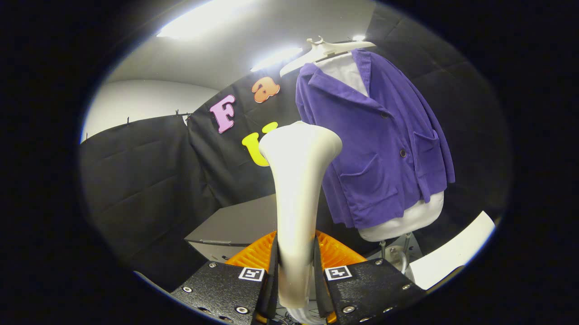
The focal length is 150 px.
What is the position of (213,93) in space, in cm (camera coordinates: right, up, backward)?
(-146.8, 157.6, -209.1)

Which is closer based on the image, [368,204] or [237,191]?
[368,204]

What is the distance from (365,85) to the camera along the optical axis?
12.48 inches

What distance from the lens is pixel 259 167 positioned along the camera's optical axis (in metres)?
1.071

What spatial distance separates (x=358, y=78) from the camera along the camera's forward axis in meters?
0.322

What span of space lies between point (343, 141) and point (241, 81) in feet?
3.620

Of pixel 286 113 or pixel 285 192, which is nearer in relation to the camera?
pixel 285 192

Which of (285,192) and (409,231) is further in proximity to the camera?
(409,231)

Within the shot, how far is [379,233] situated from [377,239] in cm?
4.7

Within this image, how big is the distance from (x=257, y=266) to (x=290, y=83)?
3.700 feet

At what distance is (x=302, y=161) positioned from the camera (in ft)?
0.413

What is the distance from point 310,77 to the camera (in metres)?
0.356

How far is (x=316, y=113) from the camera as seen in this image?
0.384 m

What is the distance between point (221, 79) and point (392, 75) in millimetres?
2879

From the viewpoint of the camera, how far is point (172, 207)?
0.761 metres

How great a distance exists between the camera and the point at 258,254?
0.307 feet

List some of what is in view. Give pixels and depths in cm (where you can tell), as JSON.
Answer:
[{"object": "metal stand", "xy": [393, 250], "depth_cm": 72.3}, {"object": "garment steamer", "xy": [296, 198], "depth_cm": 12.0}, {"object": "grey box", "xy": [235, 224], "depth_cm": 44.6}, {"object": "purple jacket", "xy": [376, 144], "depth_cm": 34.9}, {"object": "white mannequin torso", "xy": [402, 220], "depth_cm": 35.2}, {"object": "white hanger", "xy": [325, 51]}]

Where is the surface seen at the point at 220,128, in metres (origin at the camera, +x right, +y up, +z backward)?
(-0.591, 0.365, -1.045)
